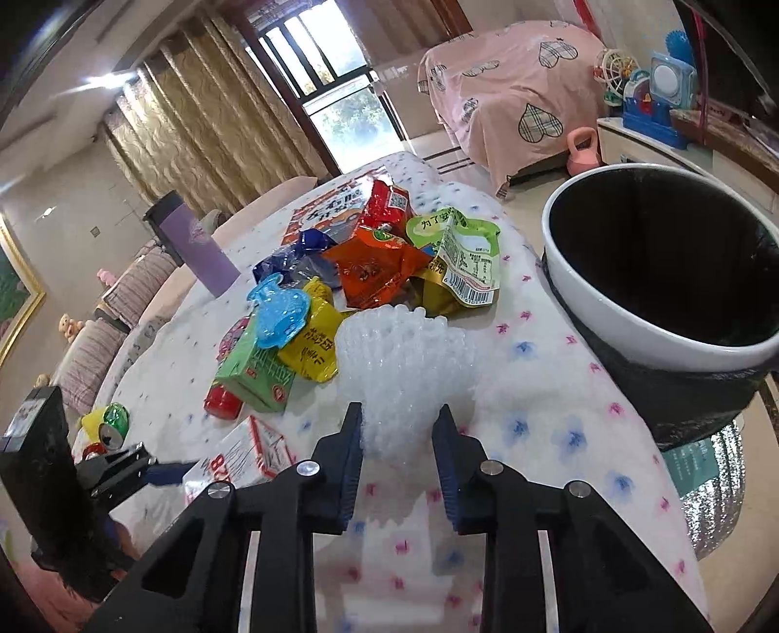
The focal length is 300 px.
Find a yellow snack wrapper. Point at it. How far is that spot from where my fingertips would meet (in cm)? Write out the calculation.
Where the fingertips would meet: pixel (398, 416), depth ≈ 12.9 cm
Yellow snack wrapper: pixel (309, 354), depth ≈ 19.1 cm
Ahead = object depth − fingertip depth = 19.1 − 12.9 = 6.2 cm
Right of the fingertips ≈ -5.8 cm
Down from the fingertips ≈ -2.3 cm
Straight-line distance = √(ahead² + right² + down²) = √(6.2² + (-5.8)² + (-2.3)²) = 8.8 cm
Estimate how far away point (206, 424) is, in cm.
23.2
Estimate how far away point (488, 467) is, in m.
0.08
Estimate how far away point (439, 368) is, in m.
0.12
